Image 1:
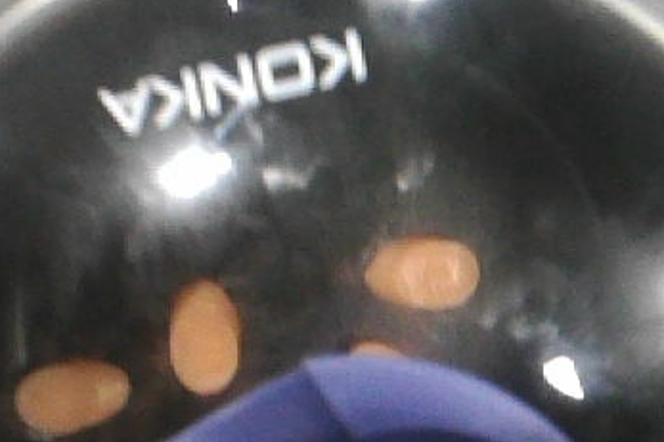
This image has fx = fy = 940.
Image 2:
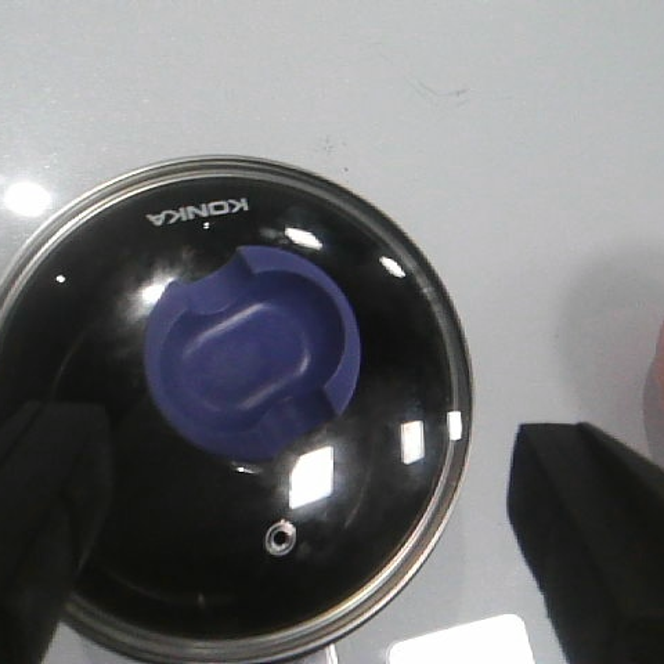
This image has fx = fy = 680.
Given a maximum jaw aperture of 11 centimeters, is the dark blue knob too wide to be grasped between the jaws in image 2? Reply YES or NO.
NO
